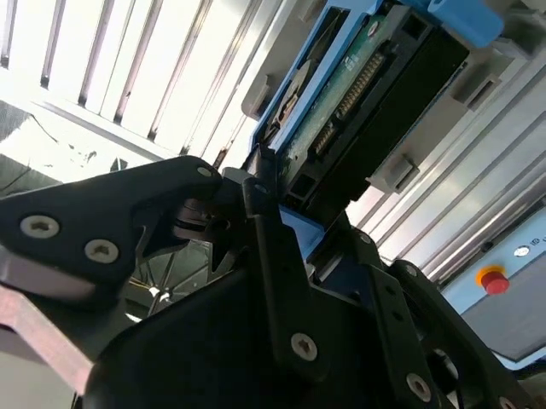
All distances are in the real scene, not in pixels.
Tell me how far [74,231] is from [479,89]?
0.363 metres

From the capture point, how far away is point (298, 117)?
0.496 ft

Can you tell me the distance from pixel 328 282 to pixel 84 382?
83 mm

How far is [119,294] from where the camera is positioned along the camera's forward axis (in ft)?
0.220

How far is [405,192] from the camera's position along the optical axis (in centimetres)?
41.7

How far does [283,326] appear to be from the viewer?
0.220 feet

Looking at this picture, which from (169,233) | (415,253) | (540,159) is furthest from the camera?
(415,253)

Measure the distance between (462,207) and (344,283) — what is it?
0.383m

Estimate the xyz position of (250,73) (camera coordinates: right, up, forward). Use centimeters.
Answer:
(-2.2, 13.3, 34.7)

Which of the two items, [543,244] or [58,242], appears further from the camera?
[543,244]

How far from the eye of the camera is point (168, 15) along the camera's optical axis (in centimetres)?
32.1

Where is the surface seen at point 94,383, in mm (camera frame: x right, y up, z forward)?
(-28, -28, 52)

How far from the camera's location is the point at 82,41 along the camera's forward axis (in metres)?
0.334

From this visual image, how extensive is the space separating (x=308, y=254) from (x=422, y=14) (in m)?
0.090

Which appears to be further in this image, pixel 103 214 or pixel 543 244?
pixel 543 244

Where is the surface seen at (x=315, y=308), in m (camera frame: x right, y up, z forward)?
(0.010, -0.024, 0.076)

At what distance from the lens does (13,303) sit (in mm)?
64

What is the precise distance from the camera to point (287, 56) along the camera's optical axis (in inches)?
12.91

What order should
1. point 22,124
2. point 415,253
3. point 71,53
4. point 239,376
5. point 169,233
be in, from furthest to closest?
point 22,124
point 415,253
point 71,53
point 169,233
point 239,376

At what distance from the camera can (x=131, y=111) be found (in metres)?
0.371

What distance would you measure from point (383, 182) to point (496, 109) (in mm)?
141

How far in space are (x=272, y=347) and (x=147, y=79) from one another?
0.354 metres

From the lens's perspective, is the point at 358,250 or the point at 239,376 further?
the point at 358,250
